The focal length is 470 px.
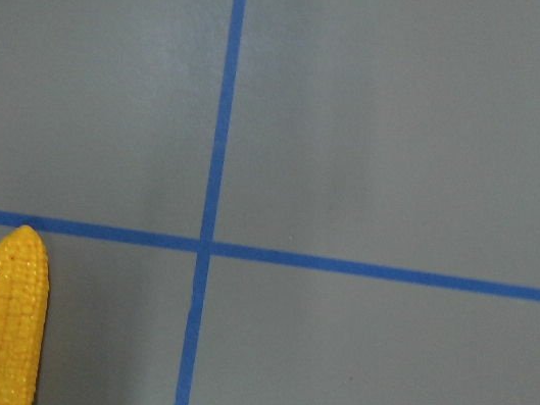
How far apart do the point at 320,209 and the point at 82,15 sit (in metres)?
0.236

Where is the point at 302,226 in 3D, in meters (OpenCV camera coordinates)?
(0.025, 0.019, 0.365)

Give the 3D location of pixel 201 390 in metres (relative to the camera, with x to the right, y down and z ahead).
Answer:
(-0.049, 0.135, 0.336)

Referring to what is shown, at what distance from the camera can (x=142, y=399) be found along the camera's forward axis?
329 millimetres

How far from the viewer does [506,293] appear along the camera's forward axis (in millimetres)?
382

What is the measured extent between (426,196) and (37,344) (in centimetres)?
30.6

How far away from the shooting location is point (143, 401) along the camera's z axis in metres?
0.328

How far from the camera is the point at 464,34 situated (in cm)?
41.0

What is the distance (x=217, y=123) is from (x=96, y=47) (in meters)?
0.109

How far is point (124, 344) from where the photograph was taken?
332 millimetres

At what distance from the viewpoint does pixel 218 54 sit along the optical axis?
0.374 metres

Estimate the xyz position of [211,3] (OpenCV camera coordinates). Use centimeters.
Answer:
(-4.7, -15.9, 37.9)

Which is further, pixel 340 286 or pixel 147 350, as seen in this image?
pixel 340 286

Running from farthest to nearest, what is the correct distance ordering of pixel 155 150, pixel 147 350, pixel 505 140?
pixel 505 140 → pixel 155 150 → pixel 147 350

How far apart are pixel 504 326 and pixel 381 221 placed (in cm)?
13.1

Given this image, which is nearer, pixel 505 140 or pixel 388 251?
pixel 388 251

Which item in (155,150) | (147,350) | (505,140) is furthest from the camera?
(505,140)

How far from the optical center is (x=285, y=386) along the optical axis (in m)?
0.345

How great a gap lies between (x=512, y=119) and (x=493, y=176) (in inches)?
2.16

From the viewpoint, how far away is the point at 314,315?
14.02 inches

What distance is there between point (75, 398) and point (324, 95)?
0.956ft

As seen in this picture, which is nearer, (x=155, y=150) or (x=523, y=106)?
(x=155, y=150)

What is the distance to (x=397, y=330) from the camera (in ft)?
1.194
